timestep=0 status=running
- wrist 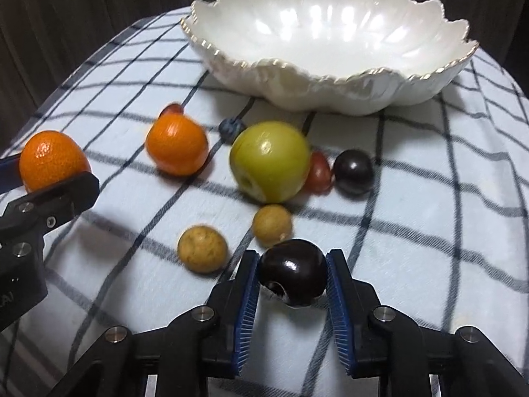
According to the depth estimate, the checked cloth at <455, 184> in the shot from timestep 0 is 18 centimeters from the camera.
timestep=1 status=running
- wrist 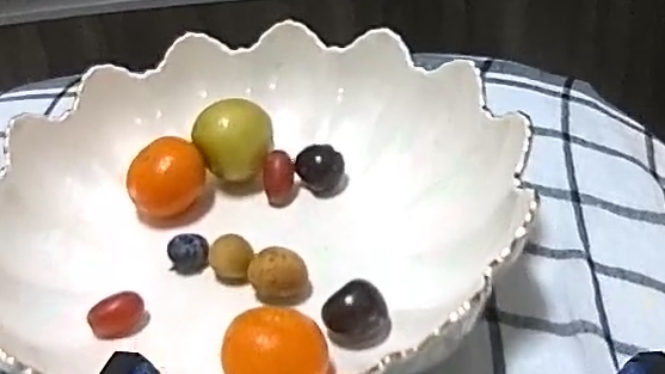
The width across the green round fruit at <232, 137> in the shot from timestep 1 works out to 4 centimeters.
